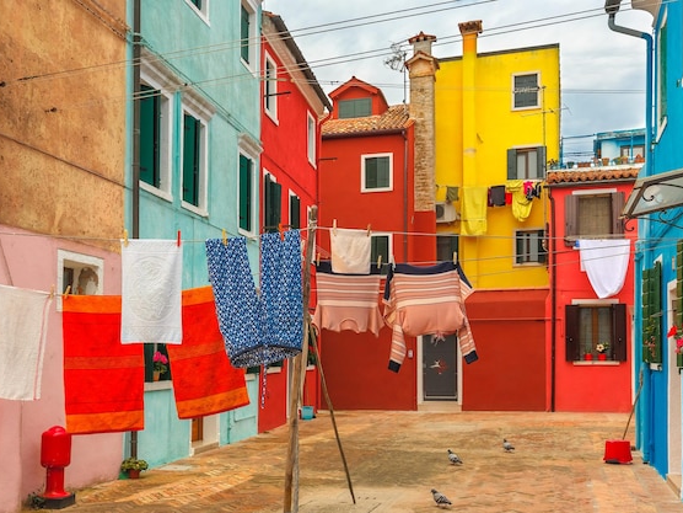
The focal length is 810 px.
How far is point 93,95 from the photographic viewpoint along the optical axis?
1131 cm

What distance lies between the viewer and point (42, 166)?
33.0ft

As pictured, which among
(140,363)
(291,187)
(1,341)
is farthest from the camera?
(291,187)

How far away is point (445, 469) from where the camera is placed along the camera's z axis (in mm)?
13750

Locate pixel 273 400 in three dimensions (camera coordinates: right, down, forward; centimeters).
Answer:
(-167, 353, 1986)

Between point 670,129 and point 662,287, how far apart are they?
2320mm

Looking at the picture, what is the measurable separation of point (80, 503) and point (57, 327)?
2218 millimetres

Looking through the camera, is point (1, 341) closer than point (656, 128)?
Yes

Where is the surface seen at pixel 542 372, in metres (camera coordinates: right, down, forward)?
(6.29, 3.62, 25.24)

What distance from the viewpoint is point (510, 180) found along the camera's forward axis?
29398mm

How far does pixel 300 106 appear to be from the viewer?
2325cm

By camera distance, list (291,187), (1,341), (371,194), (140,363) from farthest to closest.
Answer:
(371,194), (291,187), (140,363), (1,341)

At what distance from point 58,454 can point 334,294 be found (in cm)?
434

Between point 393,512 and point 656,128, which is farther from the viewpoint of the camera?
point 656,128

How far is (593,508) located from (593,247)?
1389 centimetres

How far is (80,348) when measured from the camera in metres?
8.75

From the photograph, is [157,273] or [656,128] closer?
[157,273]

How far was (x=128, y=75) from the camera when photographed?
12.3 m

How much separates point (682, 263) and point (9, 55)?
8.04 meters

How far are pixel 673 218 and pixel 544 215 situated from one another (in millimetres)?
17164

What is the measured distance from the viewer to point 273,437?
18.0m

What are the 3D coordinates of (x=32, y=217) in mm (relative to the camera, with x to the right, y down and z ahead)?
(-3741, -476, 9816)

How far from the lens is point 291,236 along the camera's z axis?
9467 millimetres
